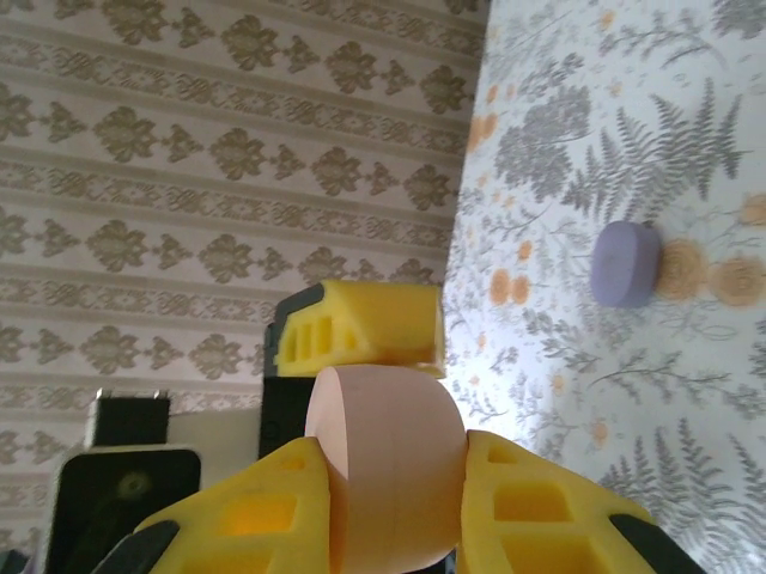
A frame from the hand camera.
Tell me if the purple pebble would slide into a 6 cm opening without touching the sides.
Yes.
